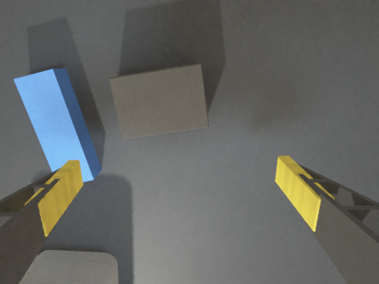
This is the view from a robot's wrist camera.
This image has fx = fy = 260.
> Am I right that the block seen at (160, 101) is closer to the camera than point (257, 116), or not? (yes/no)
yes
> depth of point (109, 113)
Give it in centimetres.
19.8 cm
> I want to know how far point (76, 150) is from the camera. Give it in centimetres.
18.5 cm
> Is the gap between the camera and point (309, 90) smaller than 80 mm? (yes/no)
no
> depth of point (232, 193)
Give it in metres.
0.219 m
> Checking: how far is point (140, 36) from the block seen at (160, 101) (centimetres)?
5.1 cm
